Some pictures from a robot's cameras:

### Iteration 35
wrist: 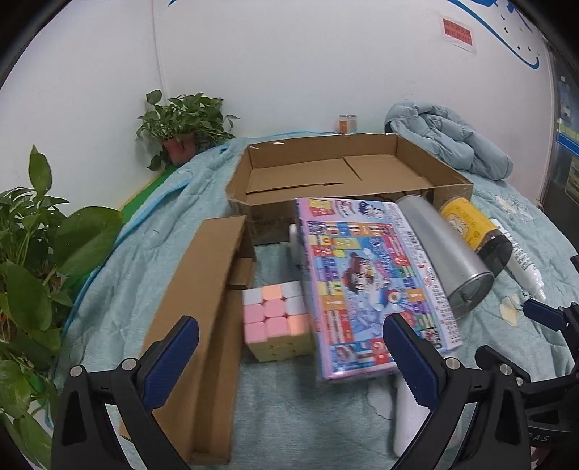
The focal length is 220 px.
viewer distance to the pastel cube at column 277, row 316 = 0.207 m
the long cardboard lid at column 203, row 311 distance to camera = 0.169 m
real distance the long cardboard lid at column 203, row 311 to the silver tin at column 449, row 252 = 0.260 m
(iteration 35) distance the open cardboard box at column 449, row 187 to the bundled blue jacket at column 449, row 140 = 0.453 m

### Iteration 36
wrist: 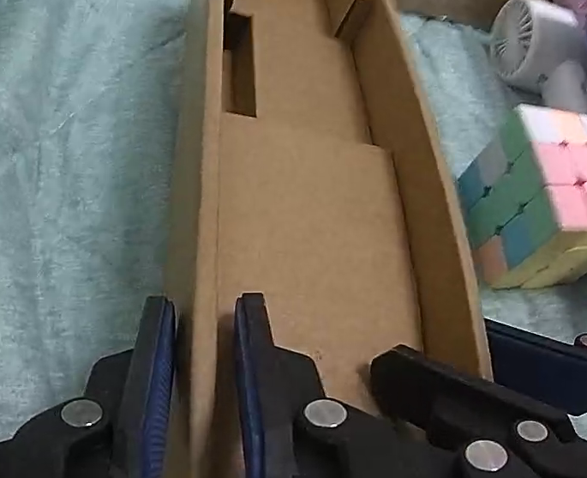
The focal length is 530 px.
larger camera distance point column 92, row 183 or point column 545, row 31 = point column 545, row 31
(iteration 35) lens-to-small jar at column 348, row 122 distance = 0.993 m
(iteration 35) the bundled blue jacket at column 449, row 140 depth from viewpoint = 0.591 m

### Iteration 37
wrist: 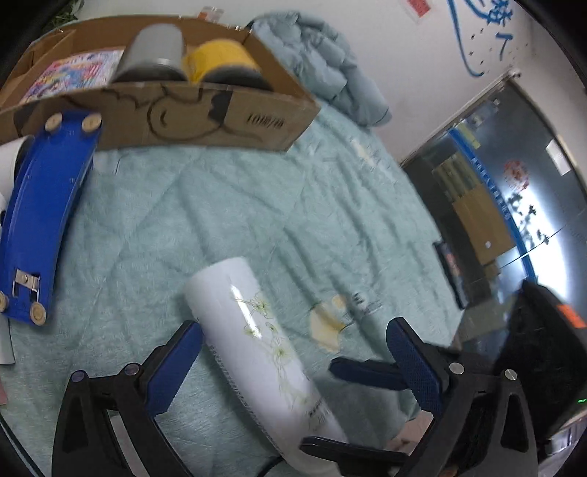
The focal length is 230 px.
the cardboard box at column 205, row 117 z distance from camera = 0.188 m

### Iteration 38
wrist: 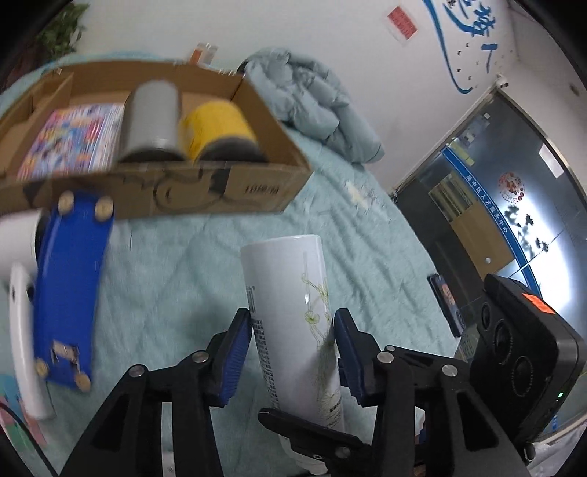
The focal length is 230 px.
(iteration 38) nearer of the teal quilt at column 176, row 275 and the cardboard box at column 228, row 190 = the teal quilt
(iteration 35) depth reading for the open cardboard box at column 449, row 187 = 0.354 m
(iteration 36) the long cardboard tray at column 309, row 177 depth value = 0.196 m
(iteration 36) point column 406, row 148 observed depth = 0.210 m
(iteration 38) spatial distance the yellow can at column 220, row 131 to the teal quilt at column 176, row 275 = 0.164 m
